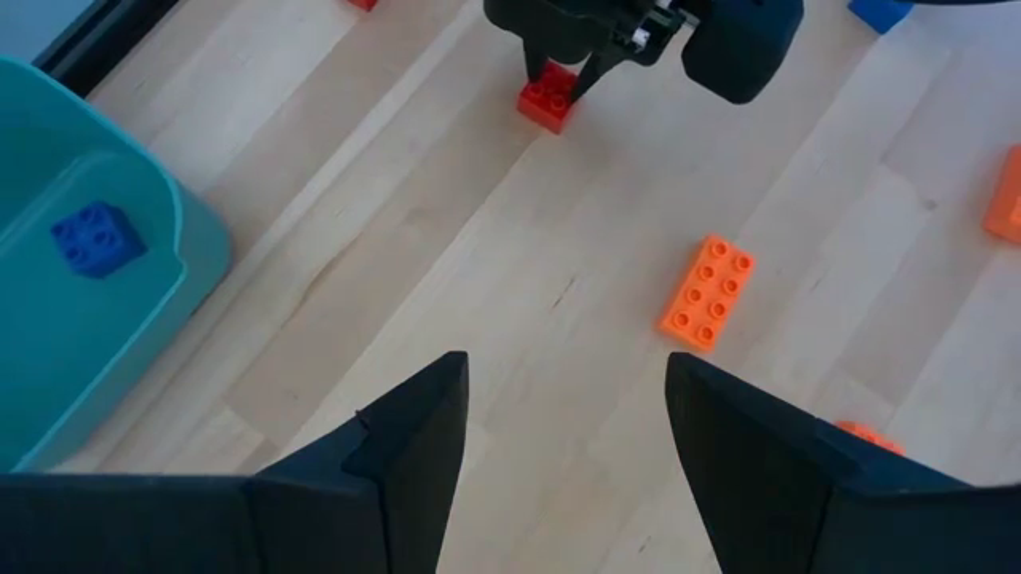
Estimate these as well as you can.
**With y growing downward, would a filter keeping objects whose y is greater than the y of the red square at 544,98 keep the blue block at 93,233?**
yes

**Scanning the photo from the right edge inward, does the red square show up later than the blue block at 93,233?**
no

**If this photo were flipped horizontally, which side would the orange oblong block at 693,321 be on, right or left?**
left

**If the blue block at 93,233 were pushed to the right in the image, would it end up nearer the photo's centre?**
yes

